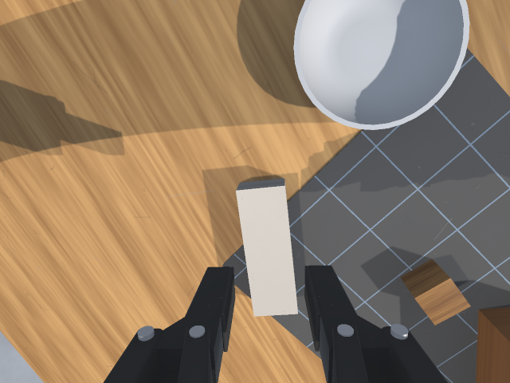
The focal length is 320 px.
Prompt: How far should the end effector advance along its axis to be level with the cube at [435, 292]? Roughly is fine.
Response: 7 centimetres.

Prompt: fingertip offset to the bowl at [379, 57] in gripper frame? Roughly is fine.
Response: 7 centimetres to the right, 10 centimetres up, 10 centimetres forward.

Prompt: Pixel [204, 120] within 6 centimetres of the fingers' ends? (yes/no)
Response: No.

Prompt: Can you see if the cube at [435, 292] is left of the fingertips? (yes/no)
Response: No.

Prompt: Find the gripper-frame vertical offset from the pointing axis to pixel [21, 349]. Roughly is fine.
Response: 15 centimetres down.

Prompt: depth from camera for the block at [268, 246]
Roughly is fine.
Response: 22 centimetres.

